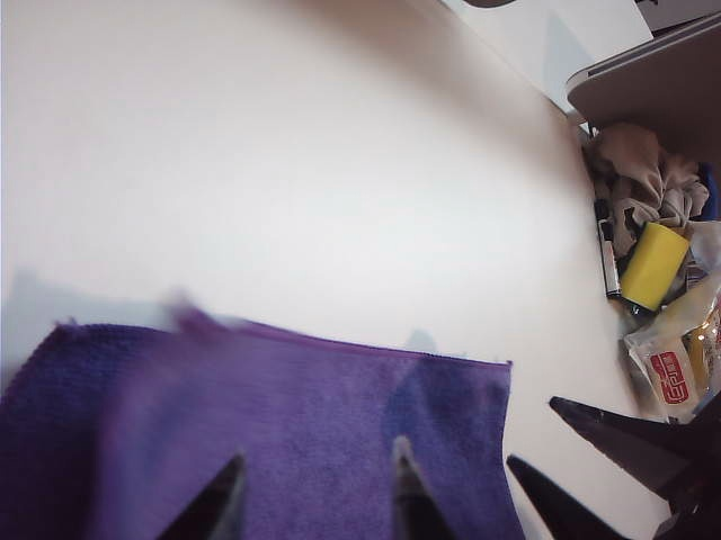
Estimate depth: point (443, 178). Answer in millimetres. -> 389
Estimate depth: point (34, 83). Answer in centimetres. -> 17.6
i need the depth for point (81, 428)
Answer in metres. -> 0.162
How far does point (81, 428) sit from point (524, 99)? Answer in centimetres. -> 54.6
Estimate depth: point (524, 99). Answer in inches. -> 22.6
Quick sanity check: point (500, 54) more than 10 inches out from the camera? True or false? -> True
